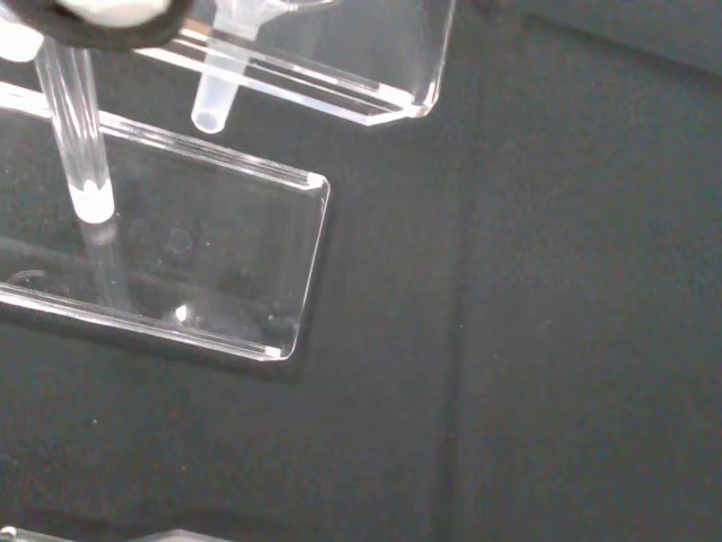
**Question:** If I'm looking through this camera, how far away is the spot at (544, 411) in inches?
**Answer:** The camera is 13.1 inches from the spot at (544, 411).

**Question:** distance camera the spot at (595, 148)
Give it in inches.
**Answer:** I'd estimate 15.8 inches.

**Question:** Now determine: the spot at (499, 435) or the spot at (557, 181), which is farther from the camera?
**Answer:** The spot at (557, 181) sits farther back.

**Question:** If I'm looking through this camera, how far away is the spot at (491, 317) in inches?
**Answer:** About 13.5 inches from the camera.

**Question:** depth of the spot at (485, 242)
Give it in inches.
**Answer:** Looks like 14.1 inches.

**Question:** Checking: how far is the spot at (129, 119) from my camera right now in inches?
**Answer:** It's 13.0 inches away.

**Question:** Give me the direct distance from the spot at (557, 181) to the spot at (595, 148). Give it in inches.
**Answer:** Estimated: 1.5 inches.

